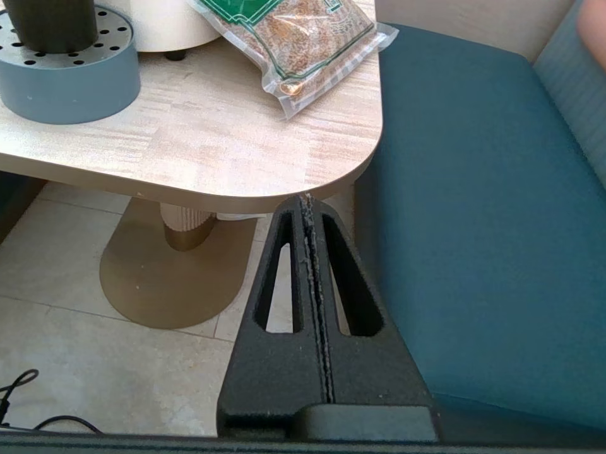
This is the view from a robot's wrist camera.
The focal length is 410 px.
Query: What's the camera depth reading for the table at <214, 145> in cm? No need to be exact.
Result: about 33 centimeters
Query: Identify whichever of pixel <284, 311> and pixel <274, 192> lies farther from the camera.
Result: pixel <284, 311>
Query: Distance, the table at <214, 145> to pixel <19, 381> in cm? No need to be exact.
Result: about 81 centimeters
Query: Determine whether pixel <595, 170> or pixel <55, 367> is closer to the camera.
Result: pixel <55, 367>
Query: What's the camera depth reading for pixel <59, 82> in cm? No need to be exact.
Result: about 29 centimeters
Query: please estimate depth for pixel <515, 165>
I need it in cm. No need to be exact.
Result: about 90 centimeters
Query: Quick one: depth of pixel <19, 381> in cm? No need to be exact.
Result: about 80 centimeters
